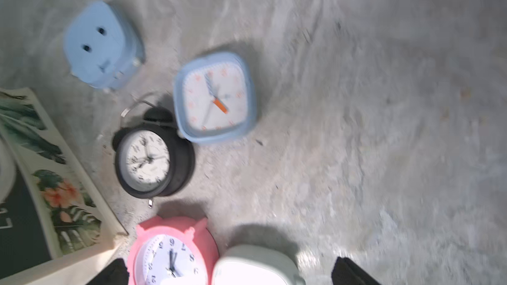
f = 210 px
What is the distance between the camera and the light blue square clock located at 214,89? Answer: 0.254m
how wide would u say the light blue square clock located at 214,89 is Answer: 0.098m
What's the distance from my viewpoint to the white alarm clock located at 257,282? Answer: 0.209m
